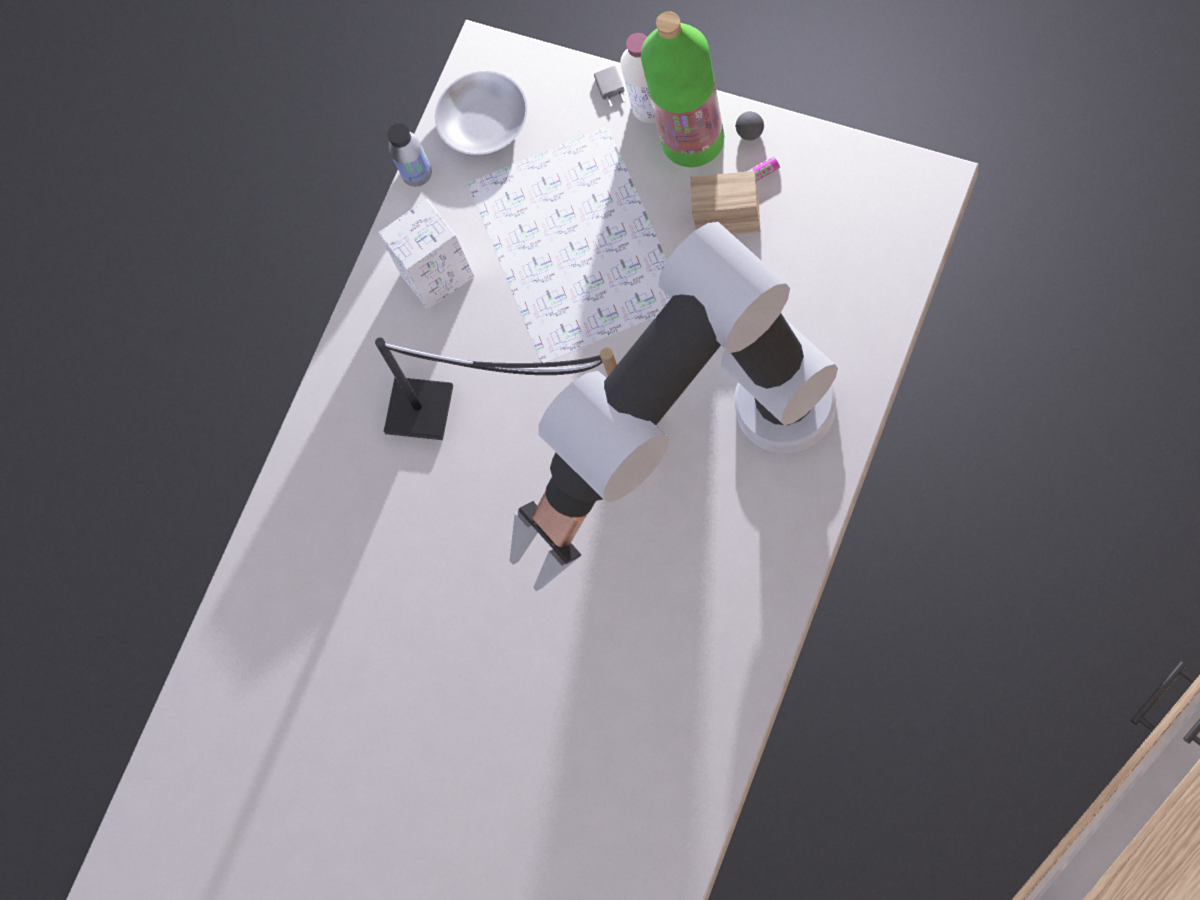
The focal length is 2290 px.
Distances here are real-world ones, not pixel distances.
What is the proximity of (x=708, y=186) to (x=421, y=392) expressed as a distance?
1.542 ft

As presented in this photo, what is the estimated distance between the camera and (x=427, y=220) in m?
3.013

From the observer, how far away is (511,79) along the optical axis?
318.7 centimetres

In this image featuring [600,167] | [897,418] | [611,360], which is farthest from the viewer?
[897,418]

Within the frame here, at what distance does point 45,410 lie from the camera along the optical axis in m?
3.931

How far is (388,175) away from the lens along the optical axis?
399.6 cm

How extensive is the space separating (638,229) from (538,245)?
138 mm

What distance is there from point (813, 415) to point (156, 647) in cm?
133.7

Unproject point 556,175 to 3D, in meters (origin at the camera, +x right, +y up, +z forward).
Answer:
(-0.060, 0.379, 3.158)

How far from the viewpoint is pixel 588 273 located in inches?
122.06

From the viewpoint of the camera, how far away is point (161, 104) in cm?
411.0

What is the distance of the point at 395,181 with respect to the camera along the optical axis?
3.190 meters

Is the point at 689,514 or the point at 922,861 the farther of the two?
the point at 922,861

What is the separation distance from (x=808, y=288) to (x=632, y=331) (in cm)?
24.1

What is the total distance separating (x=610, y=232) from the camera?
311.7 cm

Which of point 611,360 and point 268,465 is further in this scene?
point 268,465

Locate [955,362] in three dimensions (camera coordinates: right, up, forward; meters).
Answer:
(0.579, 0.143, 3.731)
